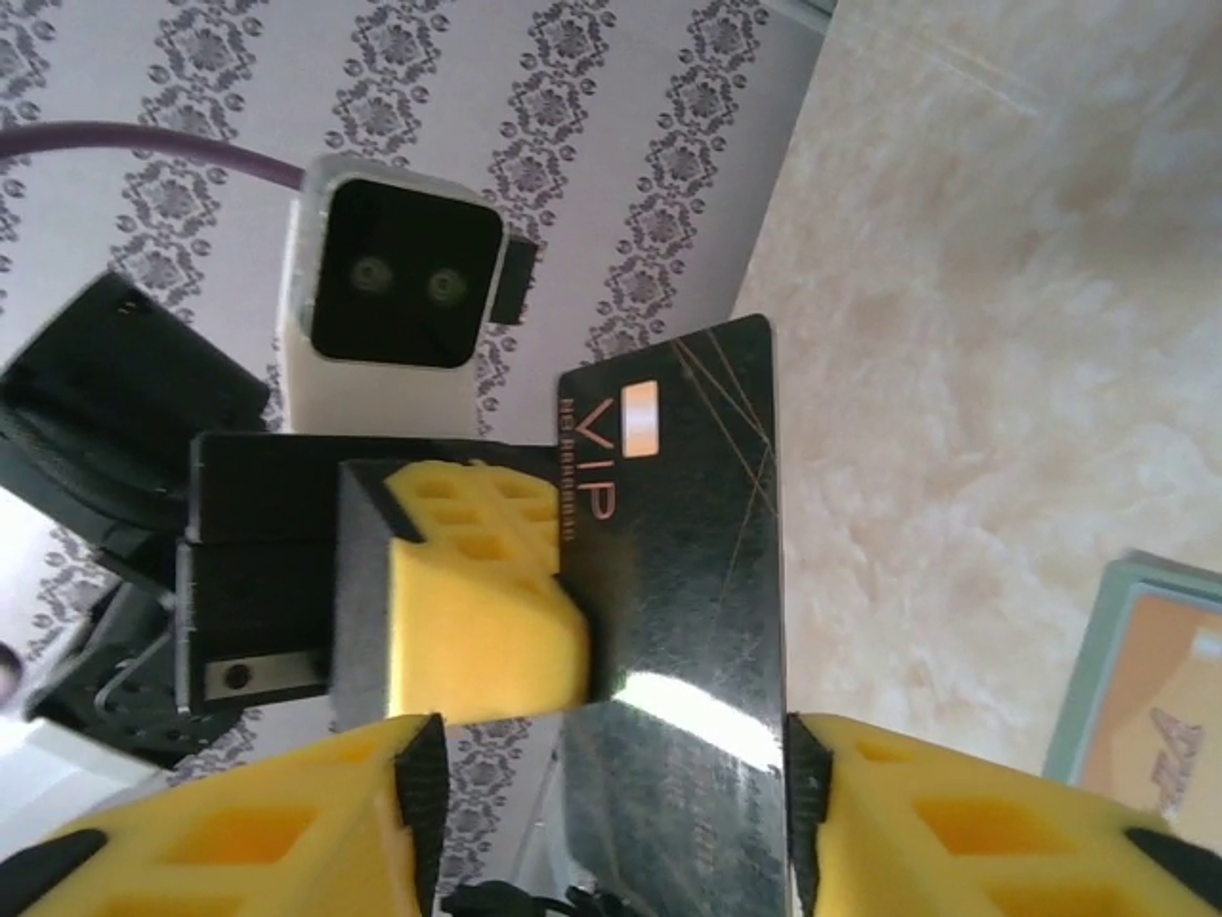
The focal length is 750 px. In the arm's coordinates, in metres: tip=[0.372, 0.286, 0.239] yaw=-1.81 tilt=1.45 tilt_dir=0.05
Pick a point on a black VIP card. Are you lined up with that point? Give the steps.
Black VIP card: pixel (678, 554)
Where the gripper would land if it went straight down: (731, 772)
Gap right in the picture ≈ 0.009 m (measured parallel to the ground, though from here the point appears left of the landing spot)
Gap up in the picture ≈ 0.027 m
Picture right, in the arm's axes = (cos(yaw), sin(yaw)) = (cos(-1.81), sin(-1.81)) = (-0.237, -0.972)
Picture up, in the arm's axes = (-sin(yaw), cos(yaw)) = (0.972, -0.237)
Move = gap right × picture right + gap up × picture up = 0.009 × (-0.237, -0.972) + 0.027 × (0.972, -0.237) = (0.024, -0.015) m
Goal = tip + move = (0.372, 0.286) + (0.024, -0.015) = (0.396, 0.271) m
Length of the move = √(0.024² + (-0.015)²) = 0.028 m
Lined up (within 0.02 m)? 0.028 ≥ 0.02, so no
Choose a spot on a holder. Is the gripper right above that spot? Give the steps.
Holder: pixel (1093, 660)
Where the gripper would land if it went straight down: (731, 772)
Gap right in the picture ≈ -0.065 m (measured parallel to the ground, though from here the point appears right of the landing spot)
Gap up in the picture ≈ 0.102 m
Picture right, in the arm's axes = (cos(yaw), sin(yaw)) = (cos(-1.81), sin(-1.81)) = (-0.237, -0.972)
Picture up, in the arm's axes = (-sin(yaw), cos(yaw)) = (0.972, -0.237)
Move = gap right × picture right + gap up × picture up = -0.065 × (-0.237, -0.972) + 0.102 × (0.972, -0.237) = (0.115, 0.039) m
Goal = tip + move = (0.372, 0.286) + (0.115, 0.039) = (0.487, 0.325) m
Length of the move = √(0.115² + 0.039²) = 0.121 m
Lined up (within 0.02 m)? 0.121 ≥ 0.02, so no
